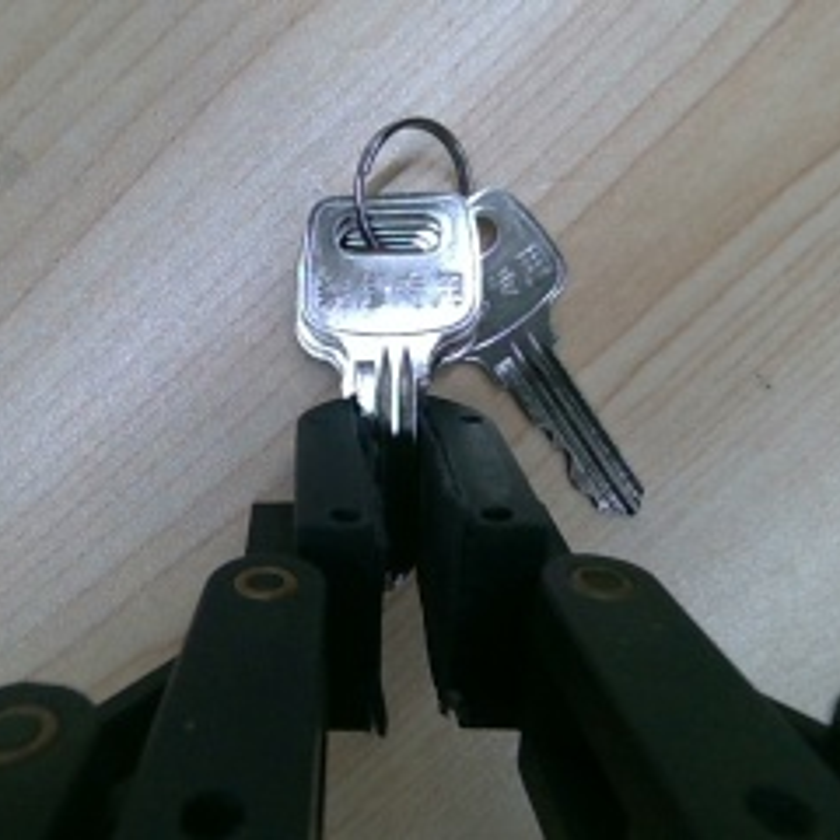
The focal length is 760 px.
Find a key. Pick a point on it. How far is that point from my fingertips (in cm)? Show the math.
Where the fingertips would meet: pixel (376, 470), depth ≈ 11.4 cm
Key: pixel (390, 295), depth ≈ 9.1 cm
Ahead = object depth - fingertip depth = 9.1 - 11.4 = -2.3 cm
Right of the fingertips ≈ 0.0 cm
Down from the fingertips ≈ -2.2 cm
Straight-line distance = √(ahead² + right² + down²) = √((-2.3)² + 0.0² + (-2.2)²) = 3.2 cm
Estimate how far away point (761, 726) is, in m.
0.054
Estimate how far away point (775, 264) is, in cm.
11.3
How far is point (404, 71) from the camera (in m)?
0.112
